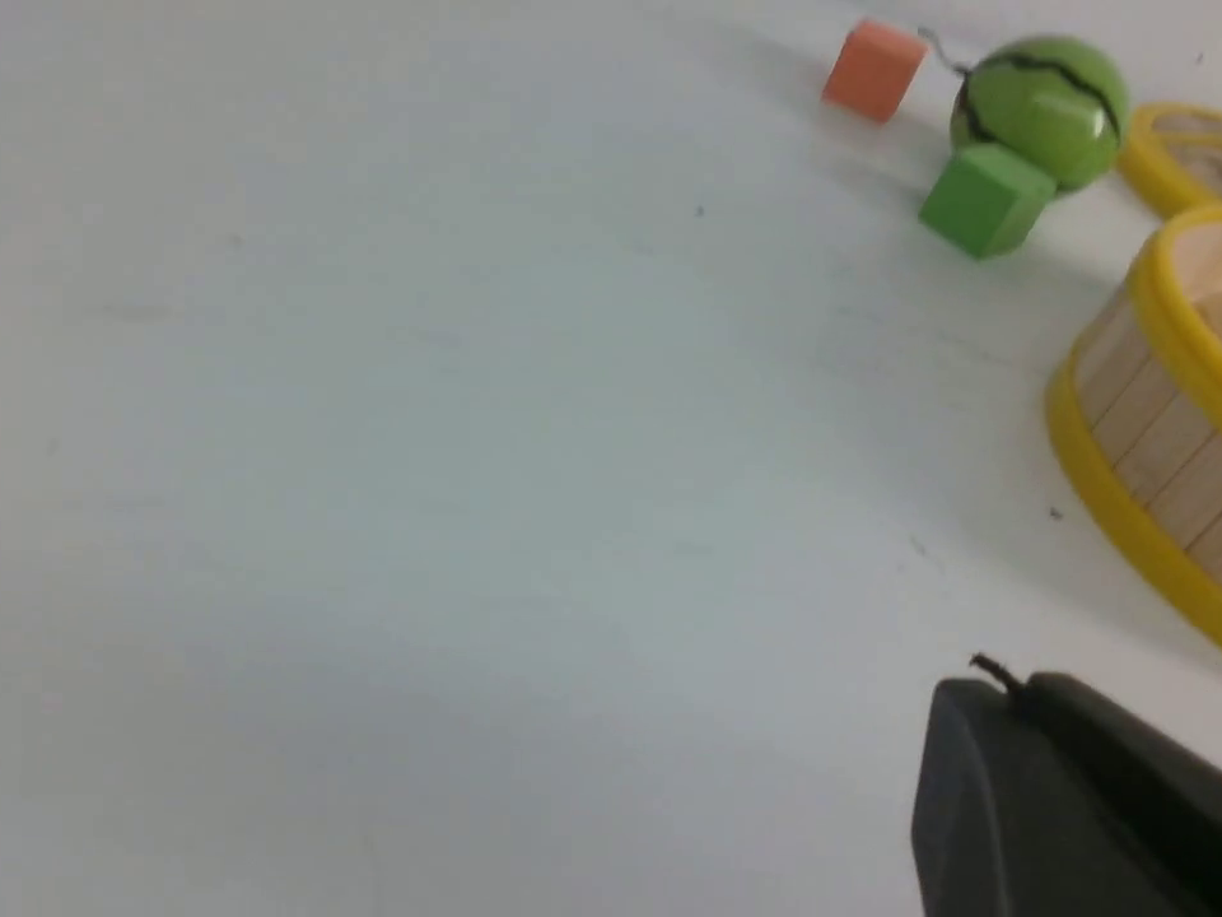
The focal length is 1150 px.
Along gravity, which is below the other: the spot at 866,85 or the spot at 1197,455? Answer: the spot at 866,85
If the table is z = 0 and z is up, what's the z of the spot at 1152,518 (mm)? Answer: about 15 millimeters
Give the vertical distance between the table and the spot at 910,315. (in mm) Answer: about 0 millimeters
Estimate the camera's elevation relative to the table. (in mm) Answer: about 197 millimeters
